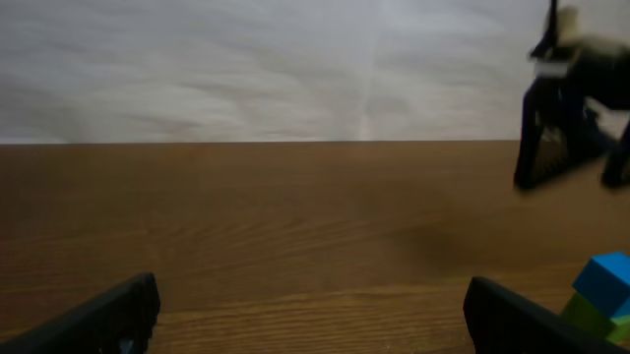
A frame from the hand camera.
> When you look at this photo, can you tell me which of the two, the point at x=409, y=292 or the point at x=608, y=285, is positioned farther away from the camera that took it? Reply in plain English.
The point at x=409, y=292, I'd say.
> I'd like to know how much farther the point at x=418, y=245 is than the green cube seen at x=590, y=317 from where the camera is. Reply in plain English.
Close to 17.2 centimeters.
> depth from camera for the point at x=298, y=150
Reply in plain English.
Its depth is about 61.4 centimeters.
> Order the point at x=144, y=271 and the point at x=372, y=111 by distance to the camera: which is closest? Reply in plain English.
The nearer one is the point at x=144, y=271.
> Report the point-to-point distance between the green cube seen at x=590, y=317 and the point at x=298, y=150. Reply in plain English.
47.1 centimeters or so.
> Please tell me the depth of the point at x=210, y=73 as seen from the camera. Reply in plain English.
Close to 55.8 centimeters.
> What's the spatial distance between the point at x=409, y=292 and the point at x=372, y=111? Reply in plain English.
About 41.2 centimeters.
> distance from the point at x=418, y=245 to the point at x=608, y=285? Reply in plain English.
~19.7 centimeters
